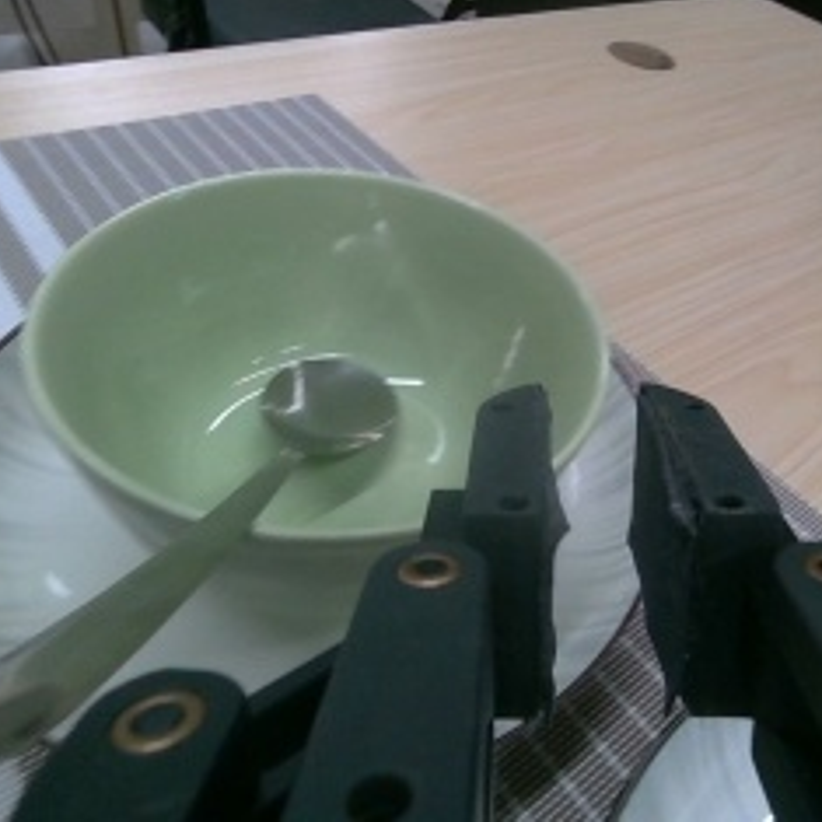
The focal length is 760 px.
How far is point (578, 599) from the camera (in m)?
0.192
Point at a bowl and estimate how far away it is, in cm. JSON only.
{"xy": [264, 271], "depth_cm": 20.9}
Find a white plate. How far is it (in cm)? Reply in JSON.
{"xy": [19, 543], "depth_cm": 18.2}
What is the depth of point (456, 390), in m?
0.223
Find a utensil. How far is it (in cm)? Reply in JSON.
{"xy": [330, 411], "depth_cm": 20.8}
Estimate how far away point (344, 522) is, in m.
0.208
